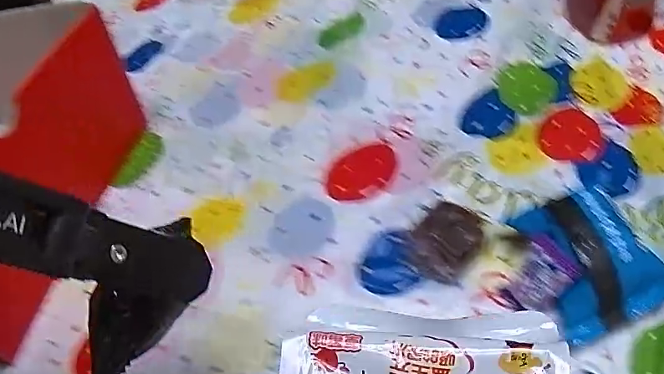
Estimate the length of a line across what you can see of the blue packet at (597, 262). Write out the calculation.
True size ≈ 7.0 cm
Edge pixels: (564, 196), (627, 322)
Apparent size = √((627 - 564)² + (322 - 196)²) = 141 px
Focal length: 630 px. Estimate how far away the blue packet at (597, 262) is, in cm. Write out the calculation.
Distance = focal length · true size / apparent size = 630 · 7.0 / 141 = 31.3 cm
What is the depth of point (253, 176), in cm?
38.4
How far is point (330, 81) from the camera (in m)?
0.435
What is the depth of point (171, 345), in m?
0.313
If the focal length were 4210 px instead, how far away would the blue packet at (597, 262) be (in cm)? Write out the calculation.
Distance = focal length · true size / apparent size = 4210 · 7.0 / 141 = 209.0 cm
